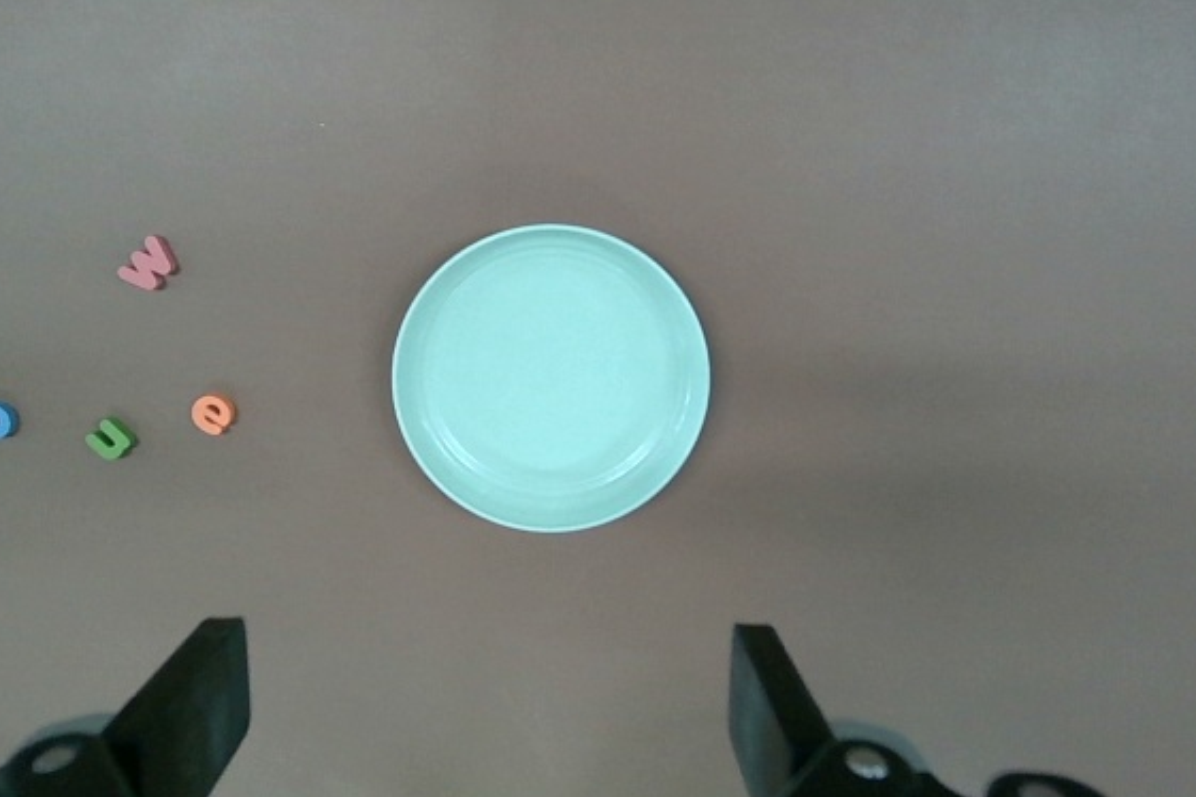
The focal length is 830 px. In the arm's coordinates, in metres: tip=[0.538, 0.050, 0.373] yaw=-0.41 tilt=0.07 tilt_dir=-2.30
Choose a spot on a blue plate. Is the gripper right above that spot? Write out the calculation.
Blue plate: pixel (553, 369)
Where the gripper would land: (541, 329)
Offset right in the picture ≈ 0.007 m
Offset up in the picture ≈ -0.026 m
Picture right, in the arm's axes = (cos(yaw), sin(yaw)) = (cos(-0.41), sin(-0.41)) = (0.917, -0.399)
Picture up, in the arm's axes = (-sin(yaw), cos(yaw)) = (0.399, 0.917)
Move = offset right × picture right + offset up × picture up = 0.007 × (0.917, -0.399) + (-0.026) × (0.399, 0.917) = (-0.004, -0.027) m
New position = tip + move = (0.538, 0.050) + (-0.004, -0.027) = (0.534, 0.023) m
Length of the move = √((-0.004)² + (-0.027)²) = 0.027 m
Lined up (within 0.02 m)? 0.027 ≥ 0.02, so no
